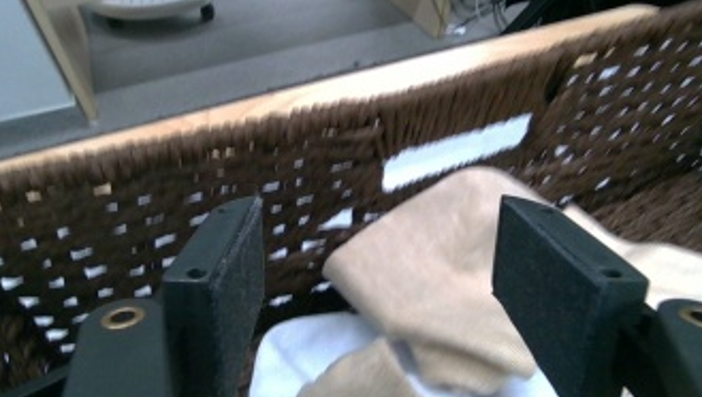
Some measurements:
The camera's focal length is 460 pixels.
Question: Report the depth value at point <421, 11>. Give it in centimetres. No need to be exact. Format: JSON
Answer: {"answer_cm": 170}

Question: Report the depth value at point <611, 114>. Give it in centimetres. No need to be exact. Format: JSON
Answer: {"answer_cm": 23}

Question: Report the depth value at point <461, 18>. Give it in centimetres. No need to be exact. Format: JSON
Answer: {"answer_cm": 171}

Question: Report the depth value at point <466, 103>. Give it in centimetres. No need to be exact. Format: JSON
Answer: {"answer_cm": 19}

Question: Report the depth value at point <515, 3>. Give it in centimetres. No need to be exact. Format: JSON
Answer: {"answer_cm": 157}

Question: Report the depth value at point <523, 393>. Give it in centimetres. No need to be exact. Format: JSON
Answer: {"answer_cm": 18}

